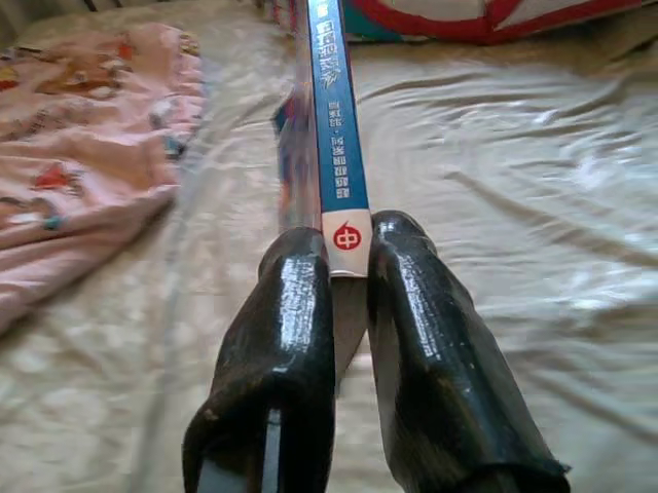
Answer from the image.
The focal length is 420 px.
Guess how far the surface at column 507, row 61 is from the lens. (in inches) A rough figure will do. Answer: Roughly 32 inches.
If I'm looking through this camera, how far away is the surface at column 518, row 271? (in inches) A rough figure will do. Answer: Roughly 19 inches.
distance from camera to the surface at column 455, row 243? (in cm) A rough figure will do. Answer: Roughly 52 centimeters.
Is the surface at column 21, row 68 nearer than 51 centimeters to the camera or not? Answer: No.
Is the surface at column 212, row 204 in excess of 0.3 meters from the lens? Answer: Yes.
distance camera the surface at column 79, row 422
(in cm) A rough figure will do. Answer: Roughly 41 centimeters.
